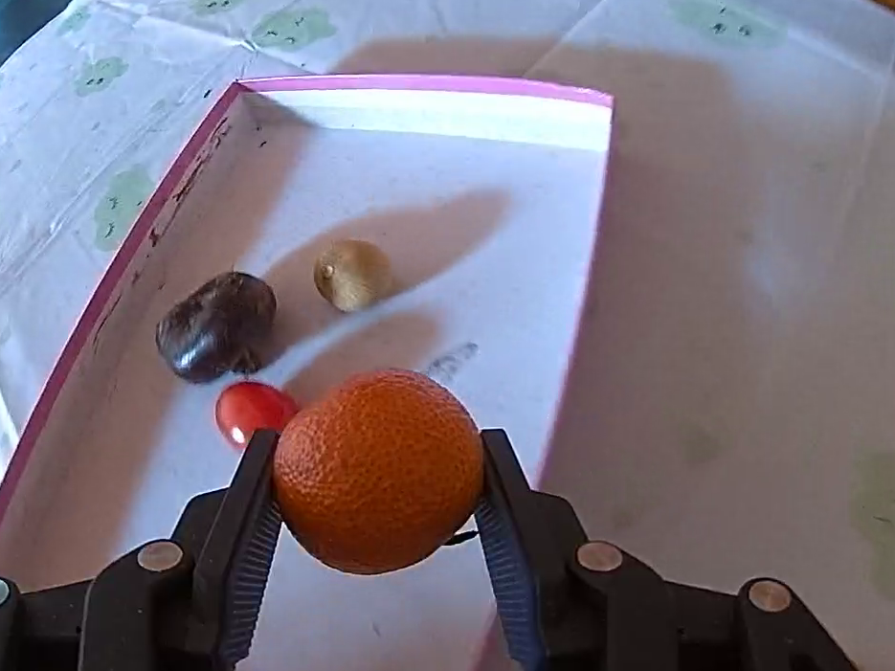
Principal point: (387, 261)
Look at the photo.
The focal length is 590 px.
Input: Estimate the offset from the camera to the orange mandarin in centimeters, expressed along x right, y down, z forward.
Output: (0.0, 3.2, 9.2)
